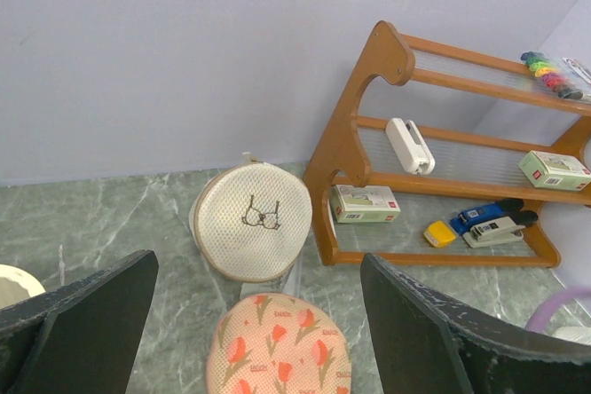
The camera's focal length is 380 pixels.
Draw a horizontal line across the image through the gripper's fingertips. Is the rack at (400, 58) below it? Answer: no
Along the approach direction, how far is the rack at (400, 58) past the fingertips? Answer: 34.0 cm
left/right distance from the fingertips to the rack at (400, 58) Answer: 15.0 cm right
